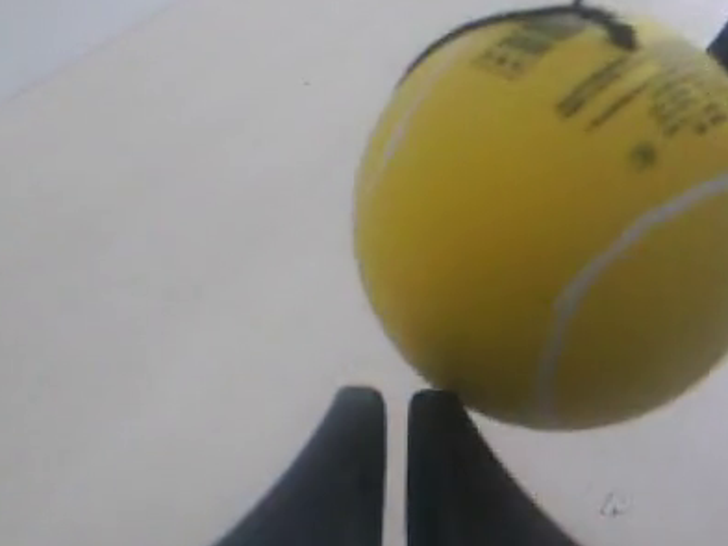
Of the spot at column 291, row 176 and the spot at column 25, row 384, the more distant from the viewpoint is the spot at column 291, row 176.
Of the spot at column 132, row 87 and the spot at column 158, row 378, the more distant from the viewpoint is the spot at column 132, row 87.
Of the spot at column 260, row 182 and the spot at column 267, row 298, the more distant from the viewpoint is the spot at column 260, row 182.
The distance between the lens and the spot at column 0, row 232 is 53.6cm.
